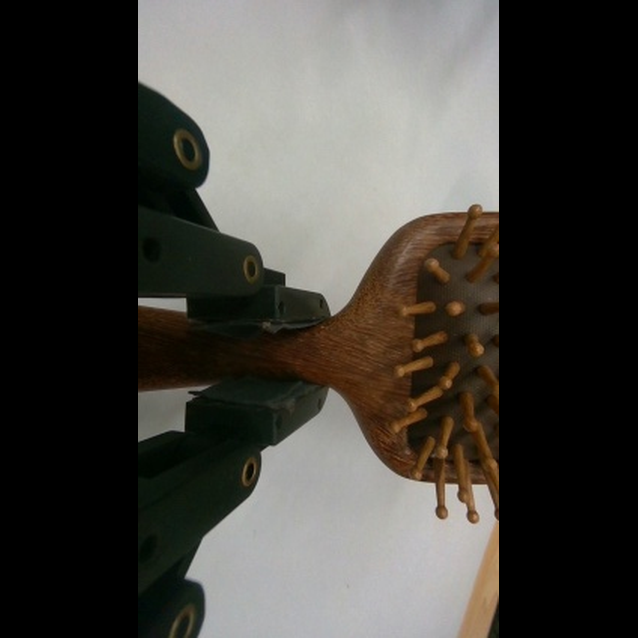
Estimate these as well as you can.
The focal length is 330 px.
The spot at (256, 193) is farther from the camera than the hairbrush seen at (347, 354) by 0.103 metres.
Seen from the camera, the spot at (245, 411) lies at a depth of 0.070 metres.
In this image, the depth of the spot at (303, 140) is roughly 0.202 metres.
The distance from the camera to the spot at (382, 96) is 0.237 metres.
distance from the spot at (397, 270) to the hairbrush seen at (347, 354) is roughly 0.024 metres
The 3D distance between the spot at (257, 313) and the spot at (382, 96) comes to 0.239 metres.
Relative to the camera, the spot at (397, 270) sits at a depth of 0.079 metres.
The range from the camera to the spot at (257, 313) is 0.069 metres.
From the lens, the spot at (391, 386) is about 0.081 metres away.
